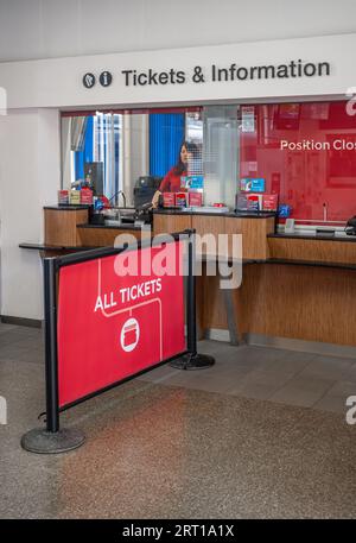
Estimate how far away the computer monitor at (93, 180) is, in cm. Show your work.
Endpoints: (93, 161), (94, 195)
Real size ≈ 34.7 cm
Size in the image = √((94 − 93)² + (195 − 161)²) = 34 px
Focal length ≈ 770 px
Distance = focal length × real size ÷ size in the image = 770 × 34.7 ÷ 34 = 785.9 cm
